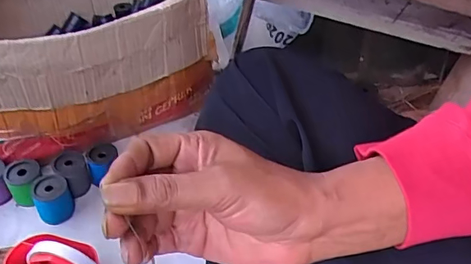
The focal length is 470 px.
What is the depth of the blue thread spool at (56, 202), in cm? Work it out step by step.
Endpoints: (53, 174), (53, 225)
Physical size ≈ 6.6 cm
Size in pixels = 225 - 174 = 51 px
Depth = focal length * physical size / size in pixels = 470 * 6.6 / 51 = 60.8 cm
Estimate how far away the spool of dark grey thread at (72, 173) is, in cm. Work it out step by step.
Endpoints: (60, 153), (88, 190)
Physical size ≈ 6.2 cm
Size in pixels = sqrt((88 - 60)^2 + (190 - 153)^2) = 46 px
Depth = focal length * physical size / size in pixels = 470 * 6.2 / 46 = 63.3 cm
